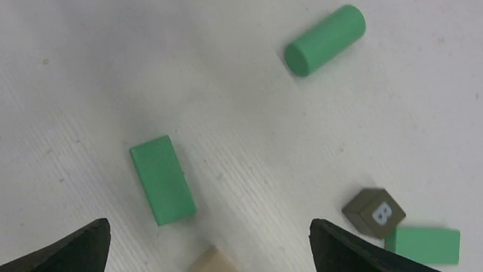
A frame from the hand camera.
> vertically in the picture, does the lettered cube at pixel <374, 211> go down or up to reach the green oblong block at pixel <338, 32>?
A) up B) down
A)
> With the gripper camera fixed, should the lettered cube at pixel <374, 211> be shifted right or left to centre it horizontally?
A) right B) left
B)
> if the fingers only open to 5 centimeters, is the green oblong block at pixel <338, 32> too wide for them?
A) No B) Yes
A)
